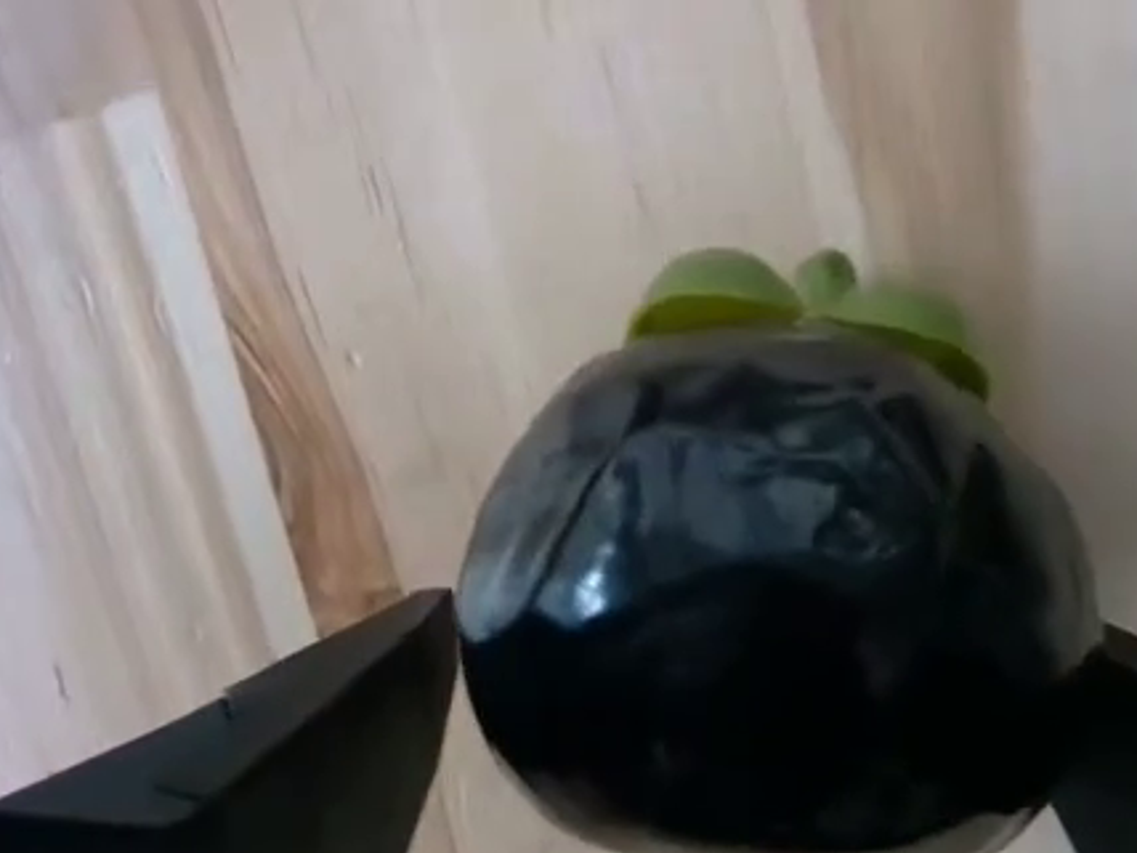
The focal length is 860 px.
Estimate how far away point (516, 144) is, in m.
0.123
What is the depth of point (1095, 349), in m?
0.121
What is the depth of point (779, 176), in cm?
12.1
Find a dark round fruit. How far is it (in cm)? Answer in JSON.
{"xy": [779, 620], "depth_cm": 7.0}
